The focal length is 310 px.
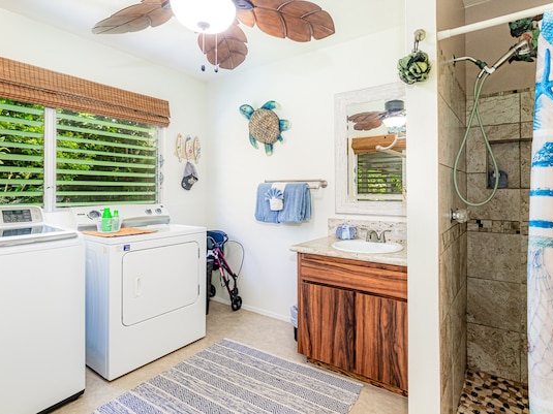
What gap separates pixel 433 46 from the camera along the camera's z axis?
1.33 meters

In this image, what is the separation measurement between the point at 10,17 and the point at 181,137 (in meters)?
1.55

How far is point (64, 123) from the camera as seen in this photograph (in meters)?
2.67

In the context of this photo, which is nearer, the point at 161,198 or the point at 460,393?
the point at 460,393

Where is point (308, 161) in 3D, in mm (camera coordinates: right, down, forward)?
(305, -425, 2868)

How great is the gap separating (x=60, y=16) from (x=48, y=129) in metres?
0.85

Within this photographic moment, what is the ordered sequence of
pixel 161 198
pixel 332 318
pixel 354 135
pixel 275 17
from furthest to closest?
1. pixel 161 198
2. pixel 354 135
3. pixel 332 318
4. pixel 275 17

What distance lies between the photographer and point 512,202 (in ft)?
6.50

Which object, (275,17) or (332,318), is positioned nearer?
(275,17)

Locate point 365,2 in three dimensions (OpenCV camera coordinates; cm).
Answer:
(60, -138, 205)

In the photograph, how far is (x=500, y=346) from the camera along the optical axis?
6.67 feet

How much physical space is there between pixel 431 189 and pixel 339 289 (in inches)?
38.2

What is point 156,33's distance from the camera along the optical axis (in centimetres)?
257

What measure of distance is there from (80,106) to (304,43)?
1.97m

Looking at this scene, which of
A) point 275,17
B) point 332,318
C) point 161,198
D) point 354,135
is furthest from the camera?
point 161,198

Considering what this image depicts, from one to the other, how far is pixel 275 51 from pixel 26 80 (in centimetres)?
194

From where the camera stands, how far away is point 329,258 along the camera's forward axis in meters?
2.09

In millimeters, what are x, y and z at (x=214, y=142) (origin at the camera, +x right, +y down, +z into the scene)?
(-716, -747, 3641)

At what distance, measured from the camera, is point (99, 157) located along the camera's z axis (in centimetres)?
290

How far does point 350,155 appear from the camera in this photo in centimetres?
261

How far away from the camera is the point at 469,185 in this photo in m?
2.14

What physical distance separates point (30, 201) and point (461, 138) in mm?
3210

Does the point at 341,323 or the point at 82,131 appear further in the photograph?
the point at 82,131
